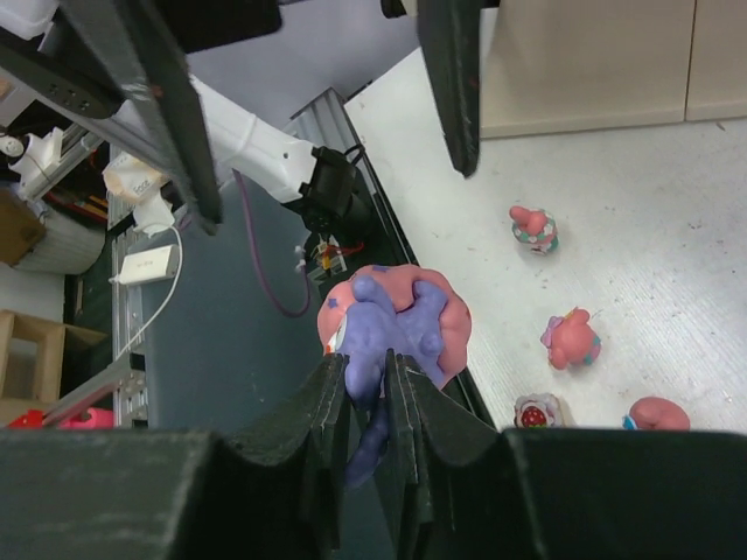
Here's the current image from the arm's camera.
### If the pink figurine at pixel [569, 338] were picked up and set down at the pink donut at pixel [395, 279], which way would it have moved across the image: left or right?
Left

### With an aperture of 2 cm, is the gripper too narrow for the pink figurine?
Yep

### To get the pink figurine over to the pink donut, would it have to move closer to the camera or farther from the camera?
Closer

